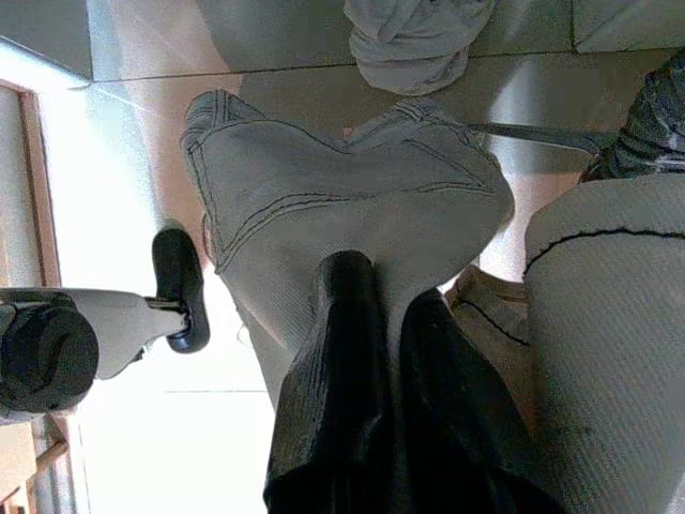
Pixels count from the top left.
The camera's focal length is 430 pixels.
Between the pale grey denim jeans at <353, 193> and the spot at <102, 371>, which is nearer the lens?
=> the pale grey denim jeans at <353, 193>
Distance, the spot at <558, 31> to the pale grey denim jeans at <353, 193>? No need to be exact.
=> approximately 0.61 m
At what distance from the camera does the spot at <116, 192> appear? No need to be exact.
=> approximately 0.66 m
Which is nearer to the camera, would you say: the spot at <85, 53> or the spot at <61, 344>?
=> the spot at <61, 344>
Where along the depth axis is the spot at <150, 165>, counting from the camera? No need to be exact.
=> approximately 0.65 m
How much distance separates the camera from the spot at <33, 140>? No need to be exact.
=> approximately 0.66 m
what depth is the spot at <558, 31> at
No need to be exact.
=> approximately 0.60 m
